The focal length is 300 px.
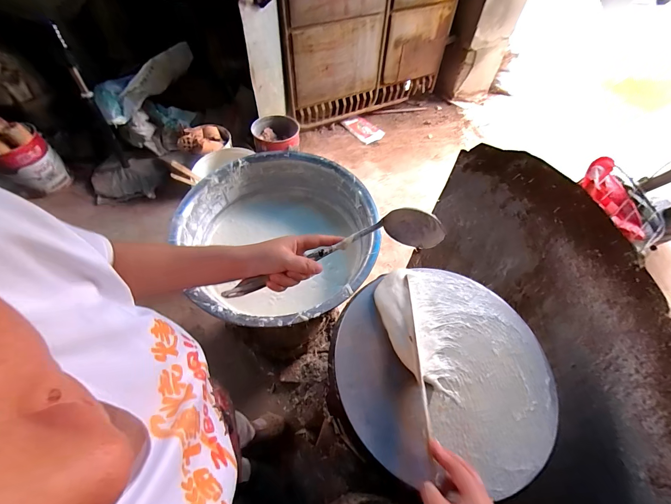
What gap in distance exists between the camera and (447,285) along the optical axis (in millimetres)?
608

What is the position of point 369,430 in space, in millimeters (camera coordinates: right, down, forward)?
(52, 274, 456)

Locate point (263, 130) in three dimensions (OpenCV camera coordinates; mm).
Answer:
(-495, -830, 2032)

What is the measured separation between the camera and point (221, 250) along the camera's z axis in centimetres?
40.7

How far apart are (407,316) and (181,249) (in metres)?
0.387

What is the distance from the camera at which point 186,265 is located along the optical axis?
0.397 meters

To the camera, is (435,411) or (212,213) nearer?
(435,411)

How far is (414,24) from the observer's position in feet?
6.871

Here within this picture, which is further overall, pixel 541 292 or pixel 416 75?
pixel 416 75

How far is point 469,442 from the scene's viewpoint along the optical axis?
0.452m

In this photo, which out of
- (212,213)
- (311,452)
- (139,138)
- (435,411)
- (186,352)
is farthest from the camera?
(139,138)

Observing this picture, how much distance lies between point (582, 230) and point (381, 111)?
233.0cm

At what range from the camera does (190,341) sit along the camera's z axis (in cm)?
35.2

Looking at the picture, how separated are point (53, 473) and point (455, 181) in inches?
36.02

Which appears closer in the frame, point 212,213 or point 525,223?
point 525,223

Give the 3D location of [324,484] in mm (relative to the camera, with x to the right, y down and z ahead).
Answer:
(-40, 848, 1081)

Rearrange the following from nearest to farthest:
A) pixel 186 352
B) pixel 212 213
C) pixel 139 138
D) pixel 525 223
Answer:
pixel 186 352
pixel 525 223
pixel 212 213
pixel 139 138

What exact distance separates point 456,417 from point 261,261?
0.390m

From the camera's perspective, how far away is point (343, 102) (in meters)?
2.378

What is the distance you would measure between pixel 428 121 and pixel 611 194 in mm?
1838

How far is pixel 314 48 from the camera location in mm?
2011

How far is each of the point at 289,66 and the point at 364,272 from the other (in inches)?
75.99

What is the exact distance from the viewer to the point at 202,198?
900mm
